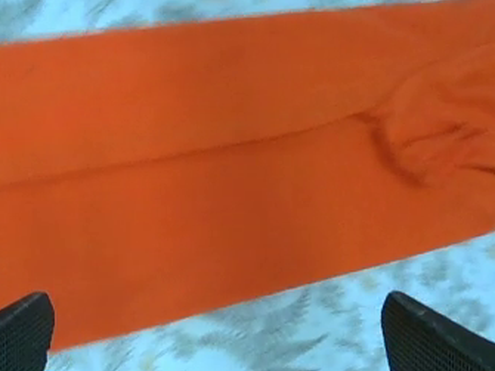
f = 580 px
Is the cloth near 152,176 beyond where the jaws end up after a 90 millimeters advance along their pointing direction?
yes
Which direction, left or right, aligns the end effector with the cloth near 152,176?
left
